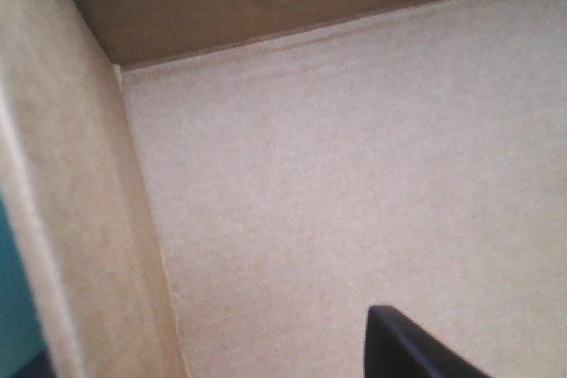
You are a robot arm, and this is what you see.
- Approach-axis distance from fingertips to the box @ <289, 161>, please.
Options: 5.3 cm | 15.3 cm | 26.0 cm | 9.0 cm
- 9.0 cm
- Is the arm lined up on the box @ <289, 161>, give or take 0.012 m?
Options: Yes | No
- No
